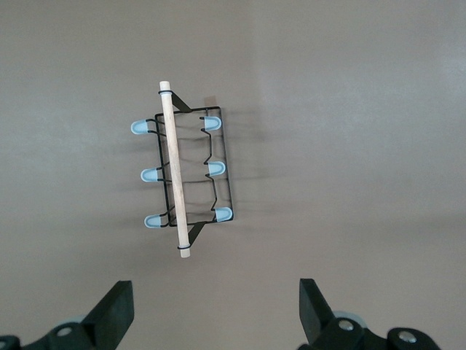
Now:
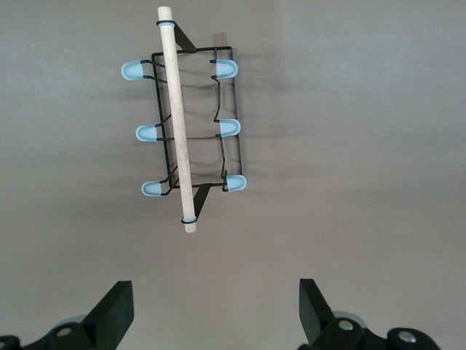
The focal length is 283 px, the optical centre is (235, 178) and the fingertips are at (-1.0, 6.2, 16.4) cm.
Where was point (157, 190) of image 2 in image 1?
[157, 223]
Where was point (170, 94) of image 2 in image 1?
[168, 143]
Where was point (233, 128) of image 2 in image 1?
[219, 169]
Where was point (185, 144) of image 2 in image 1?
[180, 182]
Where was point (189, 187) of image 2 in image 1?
[184, 217]
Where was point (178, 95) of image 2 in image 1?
[175, 143]
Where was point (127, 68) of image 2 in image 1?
[135, 126]
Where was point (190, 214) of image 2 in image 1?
[184, 241]
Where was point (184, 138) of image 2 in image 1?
[179, 177]
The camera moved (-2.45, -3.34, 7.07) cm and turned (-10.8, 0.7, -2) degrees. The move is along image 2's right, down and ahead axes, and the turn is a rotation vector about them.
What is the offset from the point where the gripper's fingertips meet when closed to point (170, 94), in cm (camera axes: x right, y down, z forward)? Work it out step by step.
Same point in image 1: (168, 143)
Lens distortion: small, but there's too little parallax to triangulate reliably
Depth by eye ≈ 30.9 cm
Right of the camera = (x − centre x) × depth ÷ focal length = (170 − 235) × 30.9 ÷ 283 = -7.1 cm
Down from the camera = (y − centre y) × depth ÷ focal length = (94 − 178) × 30.9 ÷ 283 = -9.2 cm
From the fingertips = (right, down, depth) − fingertips = (-7.1, -9.2, 30.9) − (-1.0, 6.2, 16.4) = (-6.1, -15.4, 14.5) cm
Between the fingers? no
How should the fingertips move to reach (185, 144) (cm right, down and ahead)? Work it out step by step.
Same point in image 1: (180, 182)
Lens distortion: small
With the camera's turn undone = (180, 182) rotated by (10.8, -0.7, 2) degrees = (176, 126)
Shift in y = 126 − 144 = -18 px
Pixels from centre = 126 − 178 = -52 px
Depth = (focal length × move down − pixels from centre × move ahead) ÷ shift = (283 × (-3.34) − (-52) × 7.07) ÷ (-18) = (-945.22 − (-367.64)) ÷ (-18) = -577.58 ÷ (-18) = 32.1 cm
Right of the camera = (x − centre x) × depth ÷ focal length = (185 − 235) × 32.1 ÷ 283 = -5.7 cm
Down from the camera = (y − centre y) × depth ÷ focal length = (144 − 178) × 32.1 ÷ 283 = -3.9 cm
From the fingertips = (right, down, depth) − fingertips = (-5.7, -3.9, 32.1) − (-1.0, 6.2, 16.4) = (-4.7, -10.1, 15.7) cm
Between the fingers? no
